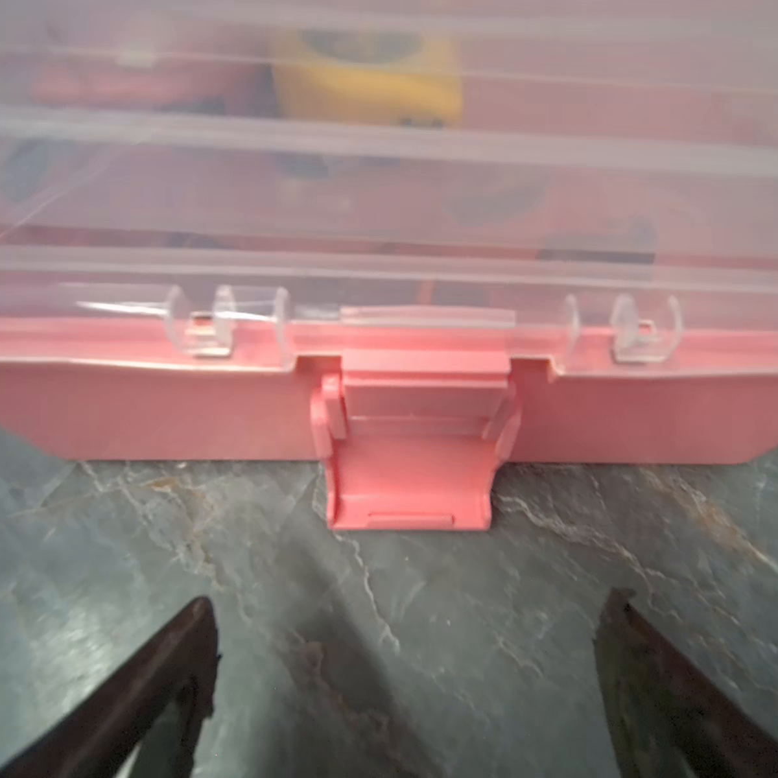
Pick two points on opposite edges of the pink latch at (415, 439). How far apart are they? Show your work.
Actual size ≈ 4.7 cm
Opposite edges: (314, 439), (514, 440)
Apparent size = √((514 - 314)² + (440 - 439)²) = 200 px
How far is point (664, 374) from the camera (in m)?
0.085
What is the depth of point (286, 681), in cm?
11.8
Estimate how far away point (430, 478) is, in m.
0.123
